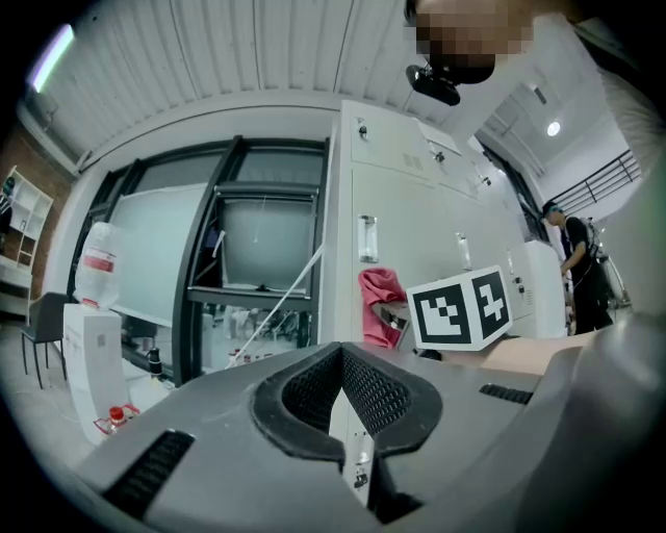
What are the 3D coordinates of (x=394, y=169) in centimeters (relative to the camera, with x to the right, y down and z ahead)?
(16.8, -27.9, 40.2)

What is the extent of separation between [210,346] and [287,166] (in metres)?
1.918

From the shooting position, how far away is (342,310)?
281 millimetres

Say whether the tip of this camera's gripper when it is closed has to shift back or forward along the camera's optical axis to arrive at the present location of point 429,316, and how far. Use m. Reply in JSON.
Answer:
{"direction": "forward", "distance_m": 0.027}

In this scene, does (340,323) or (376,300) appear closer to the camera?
(376,300)

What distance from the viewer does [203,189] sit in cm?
106.9

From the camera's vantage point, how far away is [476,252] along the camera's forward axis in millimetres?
380

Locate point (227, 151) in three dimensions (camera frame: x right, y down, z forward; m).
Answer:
(-1.025, -1.062, 1.103)

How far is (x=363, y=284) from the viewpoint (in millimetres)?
251

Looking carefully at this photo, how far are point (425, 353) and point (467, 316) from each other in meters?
0.071

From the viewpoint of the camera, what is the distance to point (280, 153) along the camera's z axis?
139.6 cm

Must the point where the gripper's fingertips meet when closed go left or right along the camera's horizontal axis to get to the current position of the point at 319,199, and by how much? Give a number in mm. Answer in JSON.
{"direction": "left", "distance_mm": 136}

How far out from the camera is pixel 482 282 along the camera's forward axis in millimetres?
104

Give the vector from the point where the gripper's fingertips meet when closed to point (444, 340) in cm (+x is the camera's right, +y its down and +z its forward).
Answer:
(9.4, 1.9, 1.4)

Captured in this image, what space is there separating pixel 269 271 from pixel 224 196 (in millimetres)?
725

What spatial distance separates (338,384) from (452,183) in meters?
0.642

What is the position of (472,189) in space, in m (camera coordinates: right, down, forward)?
(0.525, -0.290, 0.462)

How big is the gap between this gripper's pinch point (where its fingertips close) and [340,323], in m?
0.173

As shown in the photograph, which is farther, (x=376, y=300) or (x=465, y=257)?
(x=465, y=257)

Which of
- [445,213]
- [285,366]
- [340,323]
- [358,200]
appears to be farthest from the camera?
[445,213]

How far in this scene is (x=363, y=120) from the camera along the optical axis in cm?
45.8

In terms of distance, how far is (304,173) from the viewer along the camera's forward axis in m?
1.397

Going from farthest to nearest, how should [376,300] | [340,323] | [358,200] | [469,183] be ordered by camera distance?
[469,183], [358,200], [340,323], [376,300]

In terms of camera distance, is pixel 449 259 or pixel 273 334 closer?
pixel 449 259

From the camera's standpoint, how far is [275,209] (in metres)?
1.197

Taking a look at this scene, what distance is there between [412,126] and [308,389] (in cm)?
86.6

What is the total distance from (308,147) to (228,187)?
89.8 centimetres
